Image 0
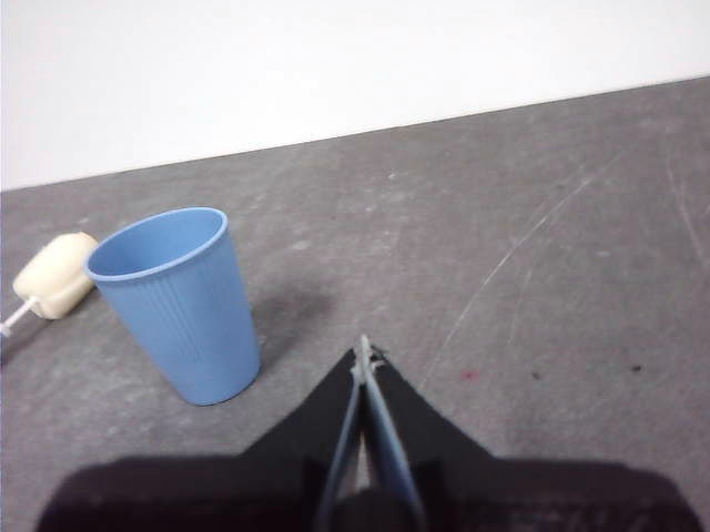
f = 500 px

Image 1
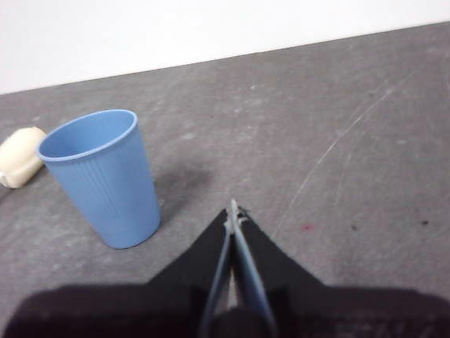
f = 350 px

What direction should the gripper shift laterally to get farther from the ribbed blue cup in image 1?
right
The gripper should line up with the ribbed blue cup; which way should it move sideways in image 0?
left
